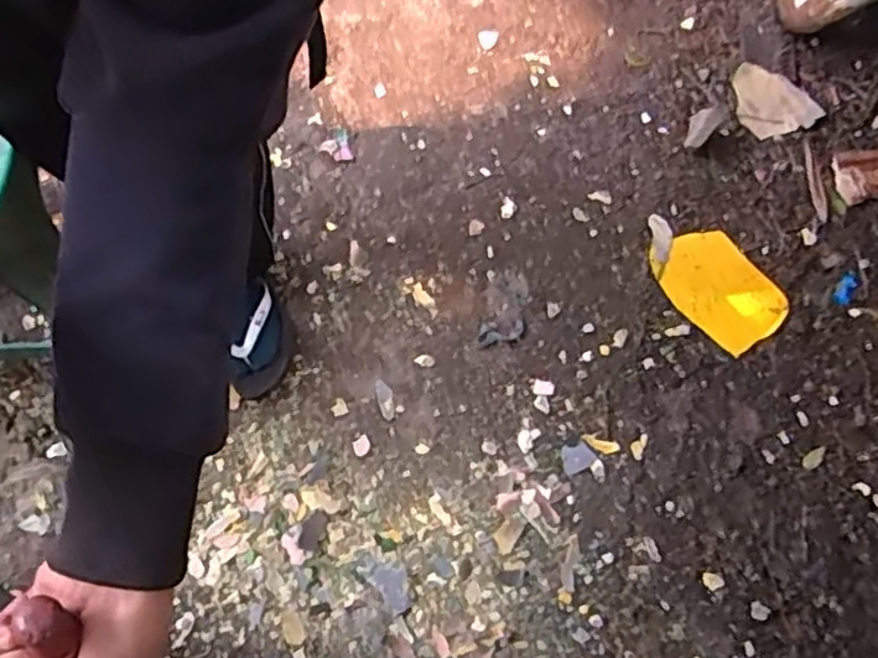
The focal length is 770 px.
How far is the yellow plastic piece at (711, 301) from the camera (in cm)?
126.3
